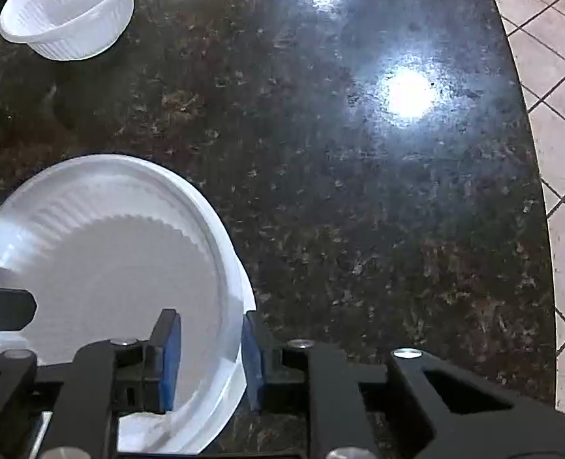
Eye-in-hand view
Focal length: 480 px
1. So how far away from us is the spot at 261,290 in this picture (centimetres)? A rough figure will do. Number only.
25
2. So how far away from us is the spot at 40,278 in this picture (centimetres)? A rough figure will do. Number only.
18
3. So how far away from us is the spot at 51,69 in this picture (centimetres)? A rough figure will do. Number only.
37
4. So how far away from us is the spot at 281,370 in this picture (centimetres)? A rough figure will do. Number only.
9
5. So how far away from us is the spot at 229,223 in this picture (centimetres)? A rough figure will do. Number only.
28
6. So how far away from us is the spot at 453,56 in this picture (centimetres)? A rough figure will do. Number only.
32
